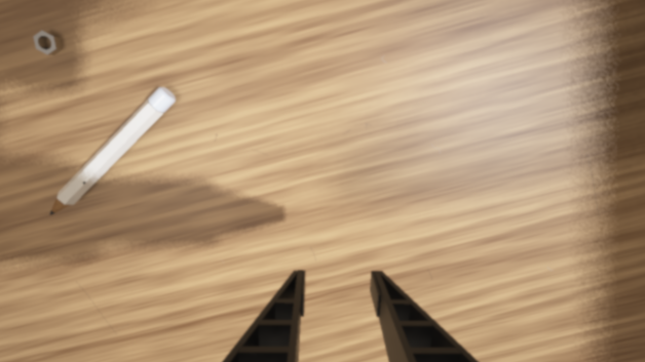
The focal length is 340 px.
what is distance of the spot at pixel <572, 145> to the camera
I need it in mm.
196

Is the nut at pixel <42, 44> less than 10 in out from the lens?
Yes.

